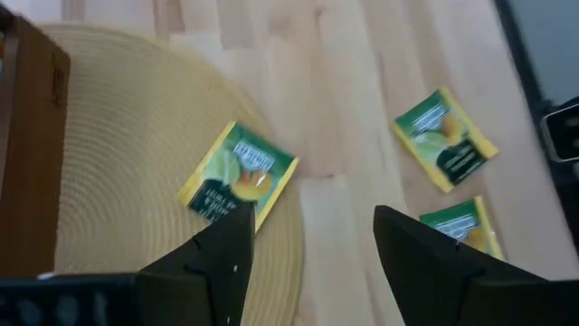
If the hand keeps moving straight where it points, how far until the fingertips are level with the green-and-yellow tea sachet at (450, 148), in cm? 14.5 cm
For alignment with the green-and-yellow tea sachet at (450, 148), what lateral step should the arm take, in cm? Right 12.6 cm
